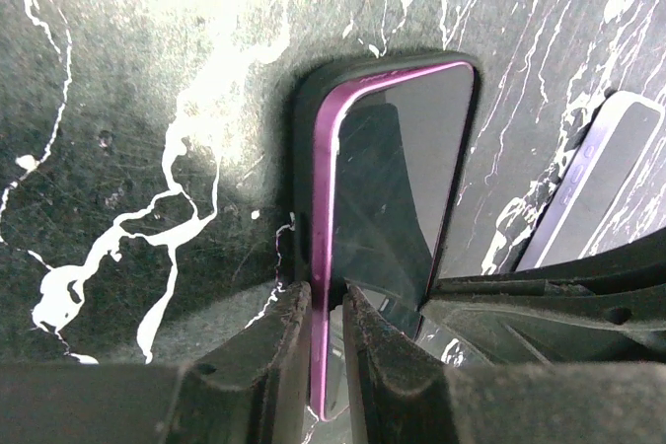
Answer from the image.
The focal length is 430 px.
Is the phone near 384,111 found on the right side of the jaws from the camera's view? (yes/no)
Yes.
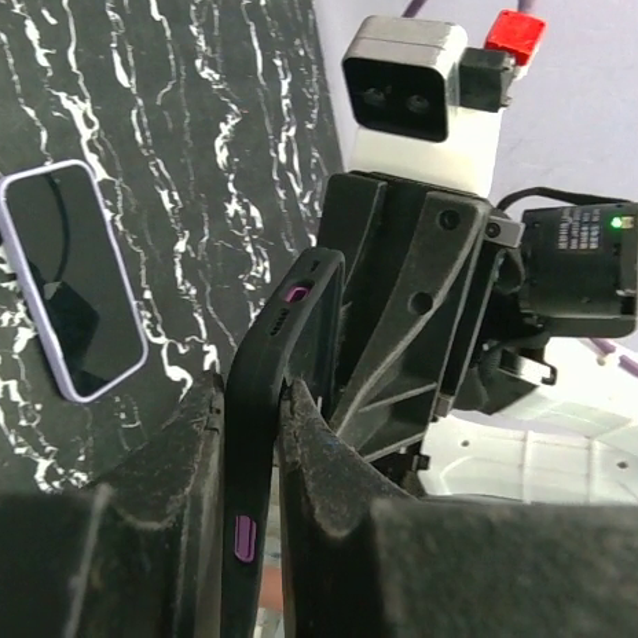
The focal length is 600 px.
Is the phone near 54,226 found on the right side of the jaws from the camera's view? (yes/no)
No.
